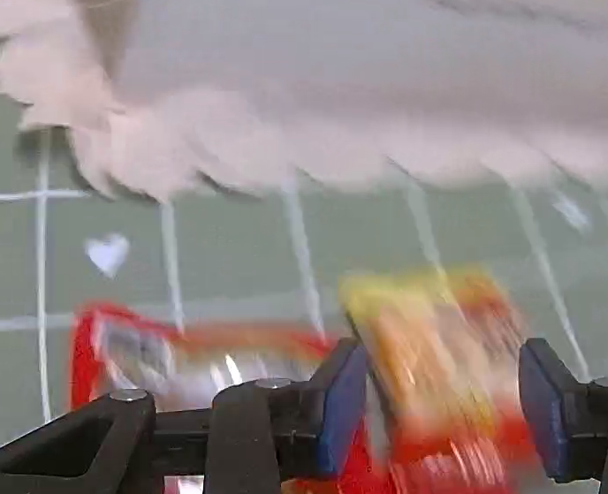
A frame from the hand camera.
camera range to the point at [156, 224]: 23.9 cm
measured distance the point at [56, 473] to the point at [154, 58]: 19.4 cm
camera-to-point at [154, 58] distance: 24.7 cm
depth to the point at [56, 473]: 8.4 cm
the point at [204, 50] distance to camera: 24.8 cm
